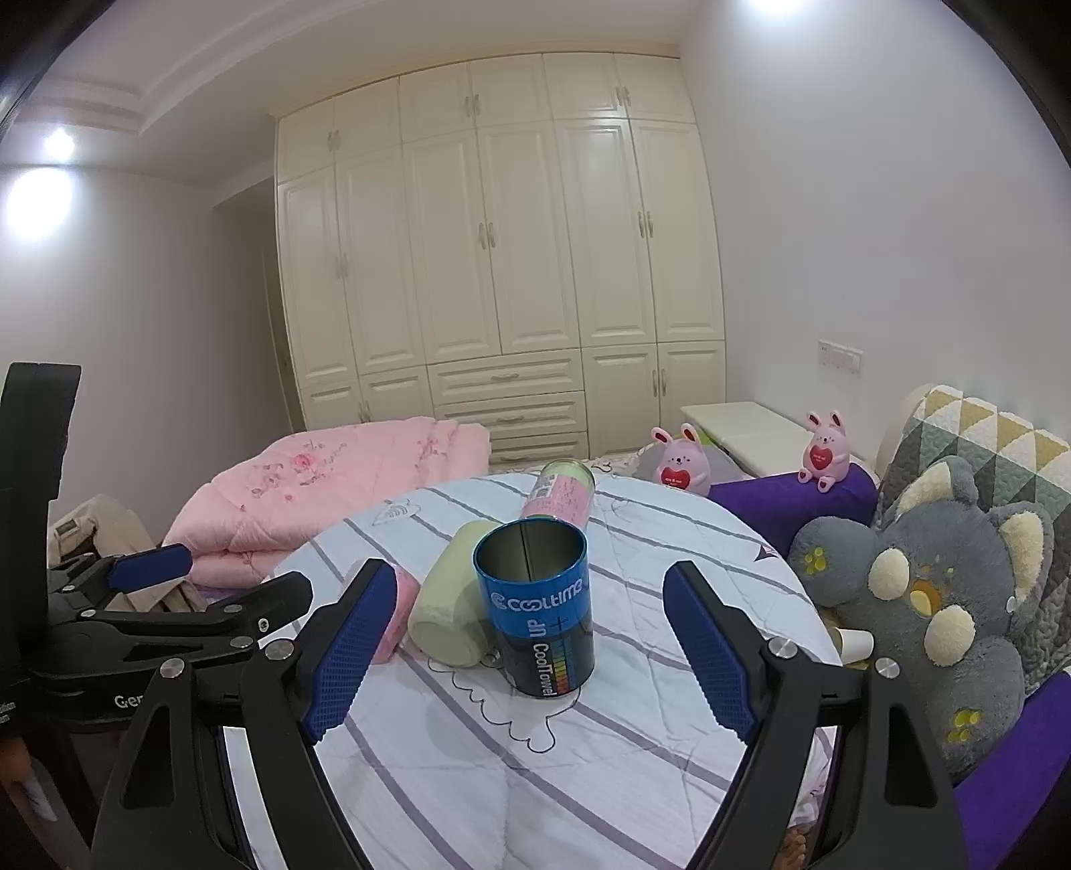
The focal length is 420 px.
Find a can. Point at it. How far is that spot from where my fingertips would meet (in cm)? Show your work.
Where the fingertips would meet: pixel (531, 573), depth ≈ 12.9 cm
Can: pixel (529, 563), depth ≈ 26.6 cm
Forward = object depth - fingertip depth = 26.6 - 12.9 = 13.7 cm
Right of the fingertips ≈ 0.0 cm
Down from the fingertips ≈ 3.2 cm
Straight-line distance = √(forward² + right² + down²) = √(13.7² + 0.0² + 3.2²) = 14.1 cm
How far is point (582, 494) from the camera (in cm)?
42.3
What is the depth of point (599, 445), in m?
2.201
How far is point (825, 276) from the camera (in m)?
1.040
